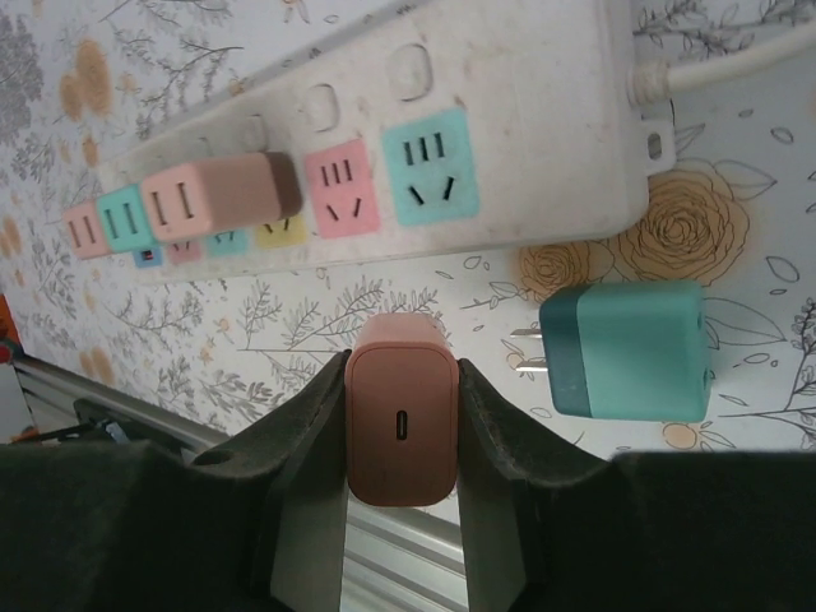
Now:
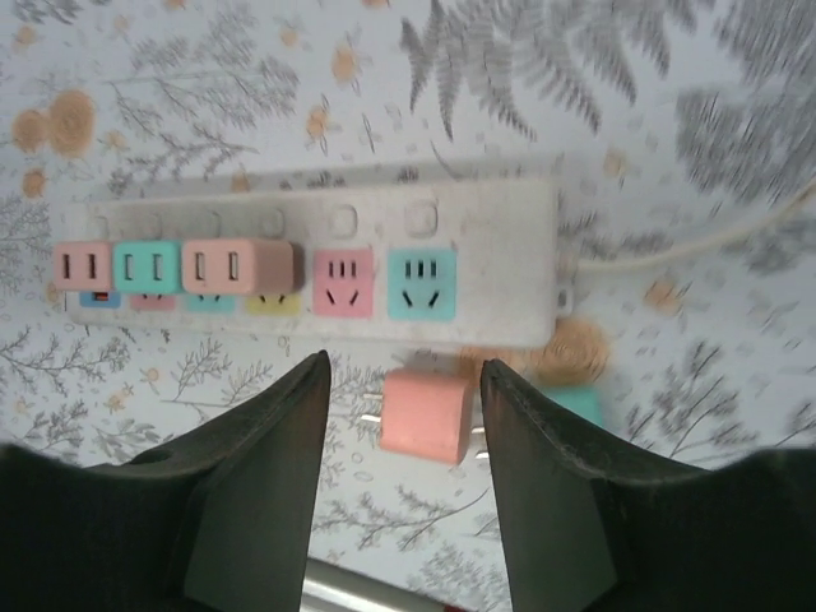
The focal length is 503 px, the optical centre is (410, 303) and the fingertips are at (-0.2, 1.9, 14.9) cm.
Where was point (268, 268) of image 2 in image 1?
[226, 194]
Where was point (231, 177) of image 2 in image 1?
[228, 90]
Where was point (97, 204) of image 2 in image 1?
[117, 159]
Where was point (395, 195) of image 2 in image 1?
[371, 49]
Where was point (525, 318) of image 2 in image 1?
[583, 191]
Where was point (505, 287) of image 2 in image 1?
[544, 148]
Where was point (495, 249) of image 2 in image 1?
[518, 89]
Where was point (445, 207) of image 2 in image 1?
[436, 43]
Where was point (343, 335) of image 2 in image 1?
[356, 259]
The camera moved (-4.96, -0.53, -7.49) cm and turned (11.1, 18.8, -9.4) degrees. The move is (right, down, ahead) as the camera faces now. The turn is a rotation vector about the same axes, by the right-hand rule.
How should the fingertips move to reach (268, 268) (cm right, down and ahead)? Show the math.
In image 1: (226, 194)
Lens distortion: small
Without the rotation = (226, 194) rotated by (-11.1, -18.8, 9.4) degrees = (33, 234)
Parallax in x = 33 - 268 = -235 px
Pixels from centre = 33 - 410 = -377 px
Depth = (focal length × move right - pixels from centre × move ahead) / parallax = (503 × (-4.96) - (-377) × (-7.49)) / (-235) = (-2494.88 - 2823.73) / (-235) = -5318.61 / (-235) = 22.6 cm
Right of the camera = (x - centre x) × depth / focal length = (268 - 410) × 22.6 / 503 = -6.4 cm
Down from the camera = (y - centre y) × depth / focal length = (268 - 303) × 22.6 / 503 = -1.6 cm
Offset = (right, down, depth) - fingertips = (-6.4, -1.6, 22.6) - (-0.2, 1.9, 14.9) = (-6.2, -3.5, 7.7) cm
If I closed now, would that point be between the fingertips? no
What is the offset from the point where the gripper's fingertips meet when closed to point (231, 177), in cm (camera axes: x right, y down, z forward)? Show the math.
In image 1: (228, 90)
Lens distortion: small
Without the rotation = (228, 90) rotated by (-11.1, -18.8, 9.4) degrees = (68, 128)
Parallax in x = 68 - 231 = -163 px
Pixels from centre = 68 - 410 = -342 px
Depth = (focal length × move right - pixels from centre × move ahead) / parallax = (503 × (-4.96) - (-342) × (-7.49)) / (-163) = (-2494.88 - 2561.58) / (-163) = -5056.46 / (-163) = 31.0 cm
Right of the camera = (x - centre x) × depth / focal length = (231 - 410) × 31.0 / 503 = -11.0 cm
Down from the camera = (y - centre y) × depth / focal length = (177 - 303) × 31.0 / 503 = -7.8 cm
Offset = (right, down, depth) - fingertips = (-11.0, -7.8, 31.0) - (-0.2, 1.9, 14.9) = (-10.8, -9.7, 16.1) cm
If I closed now, would that point be between the fingertips? no
